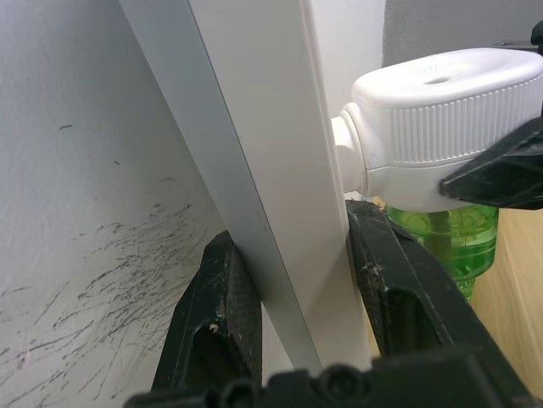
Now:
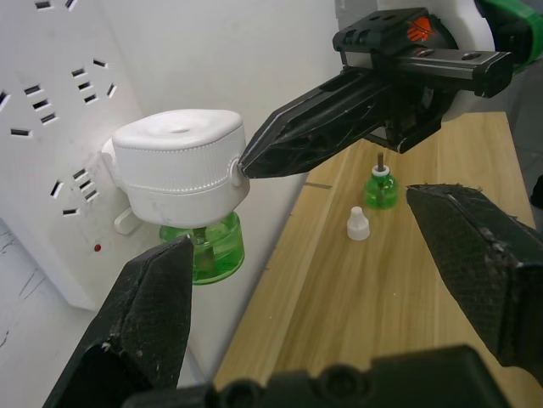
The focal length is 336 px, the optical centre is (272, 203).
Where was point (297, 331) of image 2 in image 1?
out of view
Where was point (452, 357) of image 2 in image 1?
on the gripper
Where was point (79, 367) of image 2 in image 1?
on the gripper
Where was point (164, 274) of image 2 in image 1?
on the gripper
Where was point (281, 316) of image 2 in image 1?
out of view
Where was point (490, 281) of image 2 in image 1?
on the gripper
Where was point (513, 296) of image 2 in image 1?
on the gripper
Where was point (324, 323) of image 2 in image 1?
out of view
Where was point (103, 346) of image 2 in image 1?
on the gripper
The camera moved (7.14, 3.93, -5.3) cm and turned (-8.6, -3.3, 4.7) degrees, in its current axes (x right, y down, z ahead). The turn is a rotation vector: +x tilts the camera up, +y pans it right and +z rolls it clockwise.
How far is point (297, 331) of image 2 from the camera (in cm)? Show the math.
In image 1: out of view, so can't triangulate
Depth by eye ≈ 35.0 cm
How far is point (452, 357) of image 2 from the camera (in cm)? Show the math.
In image 1: it moves with the camera, so can't triangulate
Depth by eye ≈ 5.4 cm
